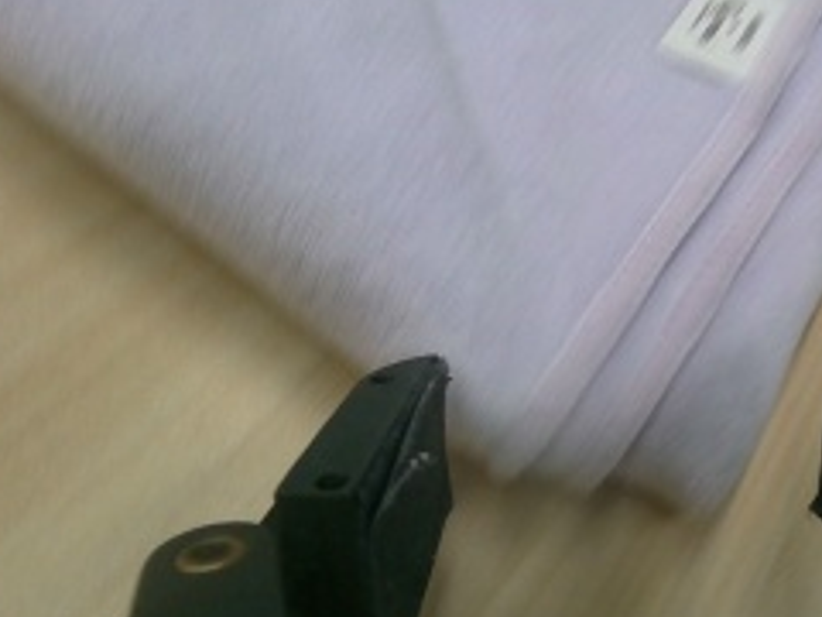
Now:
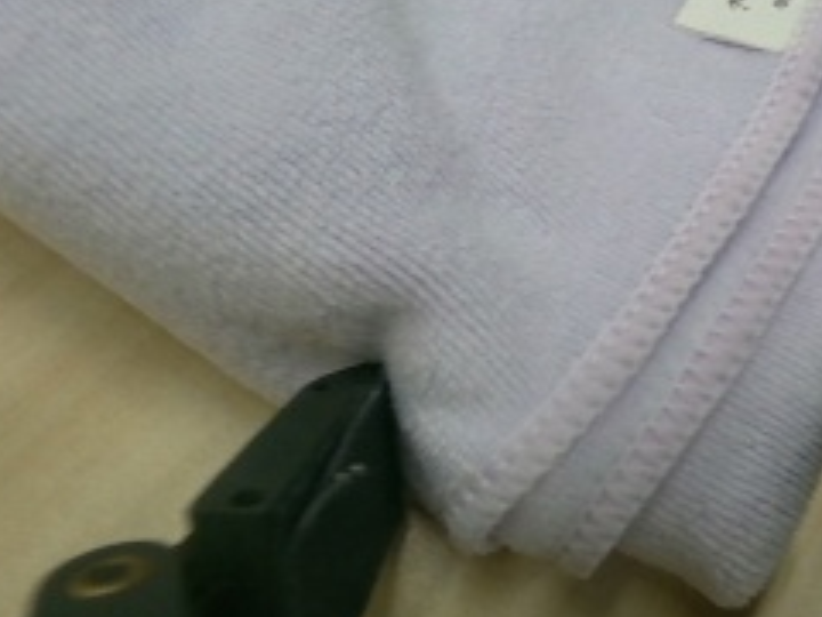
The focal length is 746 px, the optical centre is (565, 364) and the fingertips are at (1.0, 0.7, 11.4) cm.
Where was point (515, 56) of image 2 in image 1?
[527, 73]
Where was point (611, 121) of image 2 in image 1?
[600, 129]
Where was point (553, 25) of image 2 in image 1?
[557, 48]
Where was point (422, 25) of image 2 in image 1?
[457, 43]
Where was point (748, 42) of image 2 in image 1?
[713, 74]
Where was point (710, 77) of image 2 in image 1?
[680, 99]
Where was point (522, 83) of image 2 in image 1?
[532, 96]
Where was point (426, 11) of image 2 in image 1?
[459, 30]
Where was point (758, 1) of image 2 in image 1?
[723, 42]
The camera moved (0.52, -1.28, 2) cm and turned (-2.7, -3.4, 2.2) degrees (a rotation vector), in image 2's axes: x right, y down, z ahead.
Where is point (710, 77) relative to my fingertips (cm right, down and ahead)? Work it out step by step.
Match in image 1: (680, 99)
Lens distortion: small
Corrected for the turn = (680, 99) rotated by (2.7, 3.4, -2.2) degrees = (717, 50)
Parallax in y = 50 - 77 = -27 px
Pixels from centre = 50 - 364 = -314 px
Depth = (focal length * move down - pixels from centre * move ahead) / parallax = (746 * (-1.28) - (-314) * 2) / (-27) = (-954.88 - (-628)) / (-27) = -326.88 / (-27) = 12.1 cm
Right of the camera = (x - centre x) * depth / focal length = (710 - 565) * 12.1 / 746 = 2.4 cm
Down from the camera = (y - centre y) * depth / focal length = (77 - 364) * 12.1 / 746 = -4.7 cm
Offset = (right, down, depth) - fingertips = (2.4, -4.7, 12.1) - (1.0, 0.7, 11.4) = (1.4, -5.4, 0.7) cm
Would closing now pinch that exact spot? no
